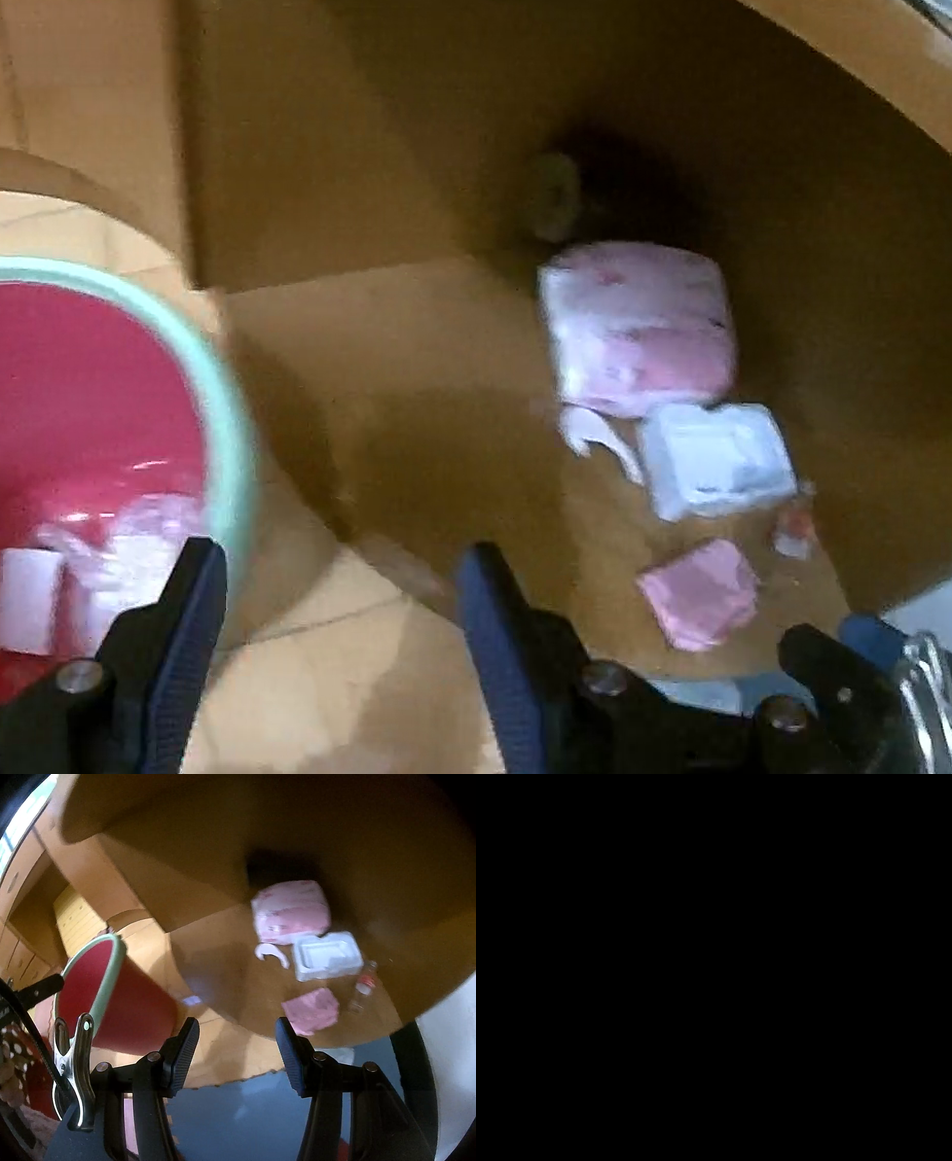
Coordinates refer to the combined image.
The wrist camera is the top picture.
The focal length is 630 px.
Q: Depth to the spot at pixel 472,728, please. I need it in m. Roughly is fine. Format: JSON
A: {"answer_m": 0.41}
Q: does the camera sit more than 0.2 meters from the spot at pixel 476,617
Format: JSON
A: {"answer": false}
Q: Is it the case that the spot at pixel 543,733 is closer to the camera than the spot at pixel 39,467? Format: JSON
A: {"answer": true}
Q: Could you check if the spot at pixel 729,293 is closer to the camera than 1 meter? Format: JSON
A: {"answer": true}
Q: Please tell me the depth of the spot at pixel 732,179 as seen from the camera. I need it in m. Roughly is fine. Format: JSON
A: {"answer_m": 0.42}
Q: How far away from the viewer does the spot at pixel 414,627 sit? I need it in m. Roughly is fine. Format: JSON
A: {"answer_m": 0.44}
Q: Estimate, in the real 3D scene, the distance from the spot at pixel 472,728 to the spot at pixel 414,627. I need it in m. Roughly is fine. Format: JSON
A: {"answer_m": 0.09}
